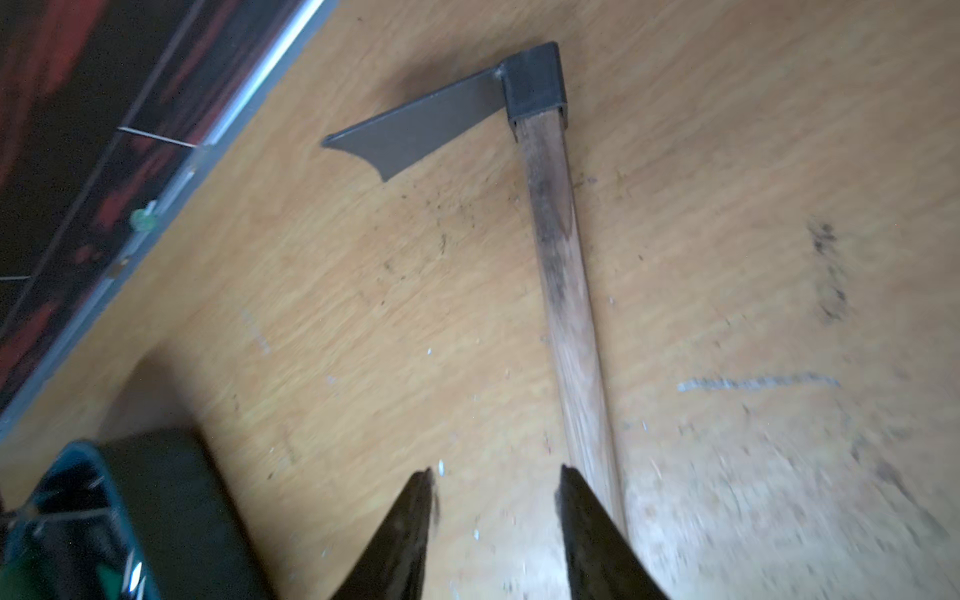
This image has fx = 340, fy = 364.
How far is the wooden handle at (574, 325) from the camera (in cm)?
17.4
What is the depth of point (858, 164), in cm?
14.7
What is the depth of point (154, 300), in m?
0.351
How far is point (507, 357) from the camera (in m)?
0.209
